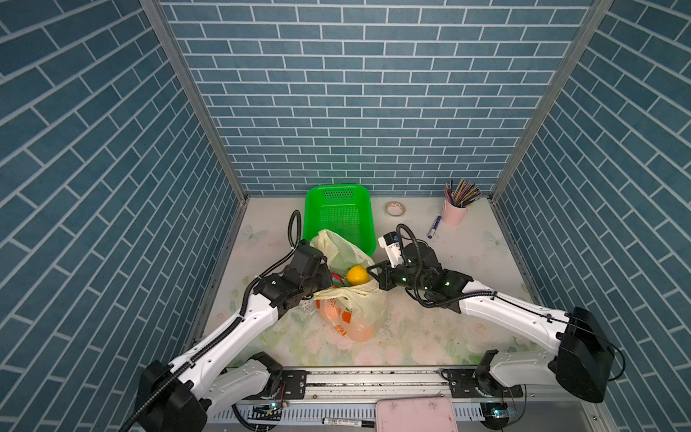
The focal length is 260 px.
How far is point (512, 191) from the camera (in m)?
1.149
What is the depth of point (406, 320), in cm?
87.5
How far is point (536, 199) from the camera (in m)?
0.996
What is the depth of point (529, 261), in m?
1.031
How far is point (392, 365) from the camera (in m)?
0.793
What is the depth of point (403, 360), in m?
0.801
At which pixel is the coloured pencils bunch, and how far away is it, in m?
(465, 193), 1.063 m
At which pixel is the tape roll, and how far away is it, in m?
(394, 209), 1.181 m
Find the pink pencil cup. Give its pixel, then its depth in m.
(452, 216), 1.099 m
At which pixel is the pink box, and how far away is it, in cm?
(387, 410), 69.2 cm
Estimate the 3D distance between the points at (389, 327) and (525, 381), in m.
0.390
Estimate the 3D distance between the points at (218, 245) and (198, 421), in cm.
76.1
